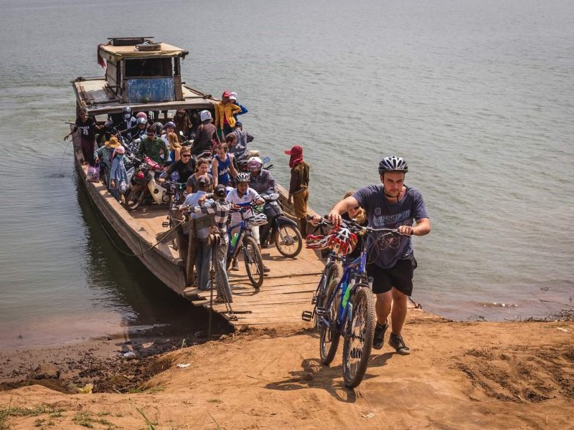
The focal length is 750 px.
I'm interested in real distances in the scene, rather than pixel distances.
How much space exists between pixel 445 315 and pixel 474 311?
648 mm

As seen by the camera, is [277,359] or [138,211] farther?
[138,211]

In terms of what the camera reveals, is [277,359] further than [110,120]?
No

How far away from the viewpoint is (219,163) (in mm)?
13262

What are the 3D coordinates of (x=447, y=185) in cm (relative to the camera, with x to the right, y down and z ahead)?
(493, -89, 2313)

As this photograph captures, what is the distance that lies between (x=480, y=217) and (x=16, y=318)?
12303 mm

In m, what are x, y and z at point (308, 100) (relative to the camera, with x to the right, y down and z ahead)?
(1.03, -5.39, 35.31)

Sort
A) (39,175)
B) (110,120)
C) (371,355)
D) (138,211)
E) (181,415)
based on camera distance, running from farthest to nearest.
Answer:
(39,175), (110,120), (138,211), (371,355), (181,415)

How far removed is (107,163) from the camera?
1603cm

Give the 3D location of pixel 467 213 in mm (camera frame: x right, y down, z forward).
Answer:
(4914, -29, 20484)

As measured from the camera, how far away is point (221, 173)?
13.3 metres

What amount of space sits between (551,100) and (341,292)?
29.1m

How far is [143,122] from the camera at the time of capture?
54.8 ft

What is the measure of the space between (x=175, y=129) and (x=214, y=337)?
9193 millimetres

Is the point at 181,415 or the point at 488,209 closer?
the point at 181,415

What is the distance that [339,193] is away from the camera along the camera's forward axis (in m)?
22.1

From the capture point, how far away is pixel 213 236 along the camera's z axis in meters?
9.91

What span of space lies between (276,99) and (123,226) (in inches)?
849

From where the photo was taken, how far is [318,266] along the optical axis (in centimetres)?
1166

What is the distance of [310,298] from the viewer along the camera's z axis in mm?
10406

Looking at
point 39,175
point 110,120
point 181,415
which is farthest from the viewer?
point 39,175

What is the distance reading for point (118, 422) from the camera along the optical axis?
612cm

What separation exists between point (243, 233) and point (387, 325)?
396 cm
